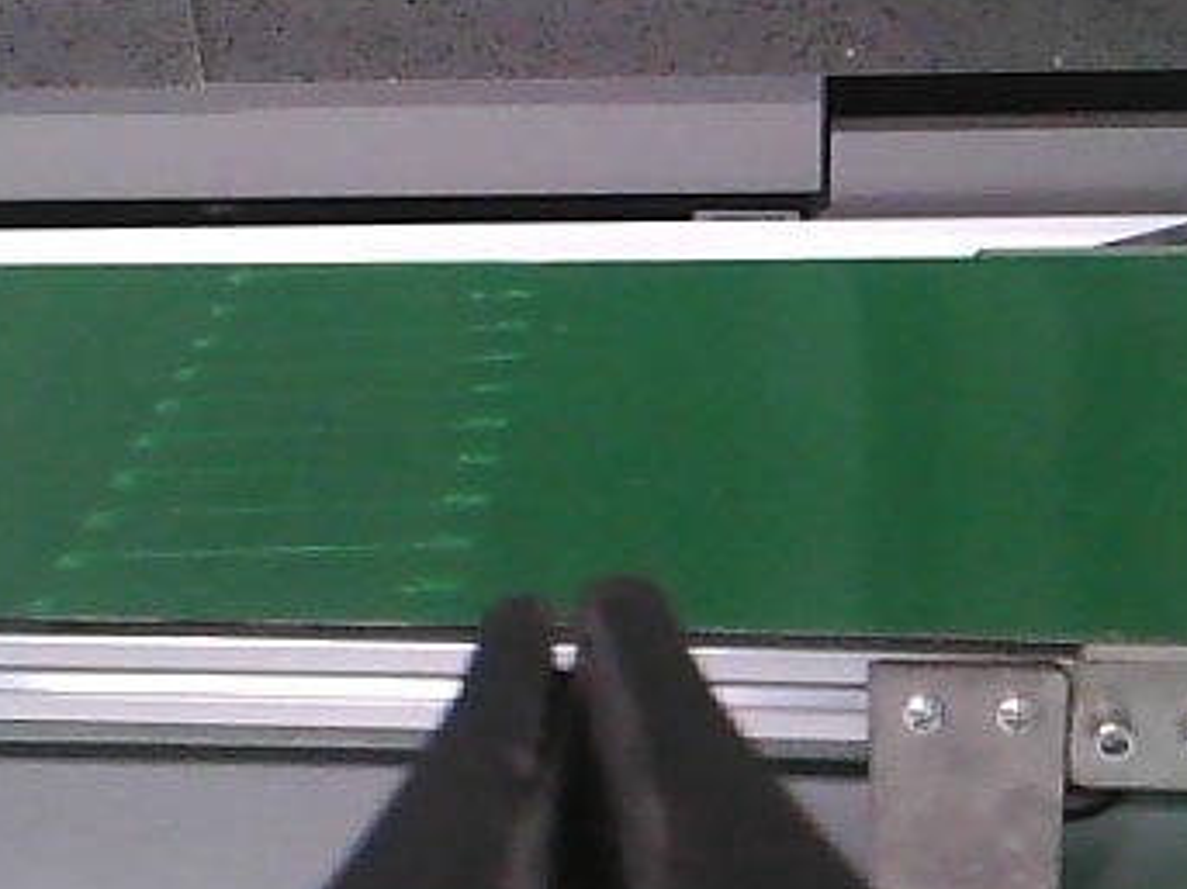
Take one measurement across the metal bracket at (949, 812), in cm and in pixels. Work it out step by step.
Actual size: about 3.3 cm
Endpoints: (871, 811), (1061, 815)
Apparent size = sqrt((1061 - 871)^2 + (815 - 811)^2) = 190 px
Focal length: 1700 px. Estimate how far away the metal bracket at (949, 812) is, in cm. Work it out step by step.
Distance = focal length * actual size / apparent size = 1700 * 3.3 / 190 = 29.5 cm
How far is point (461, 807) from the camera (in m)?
0.085
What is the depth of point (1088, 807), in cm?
34.3
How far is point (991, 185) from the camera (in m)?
0.616
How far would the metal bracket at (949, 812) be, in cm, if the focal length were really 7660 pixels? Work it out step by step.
Distance = focal length * actual size / apparent size = 7660 * 3.3 / 190 = 133.0 cm
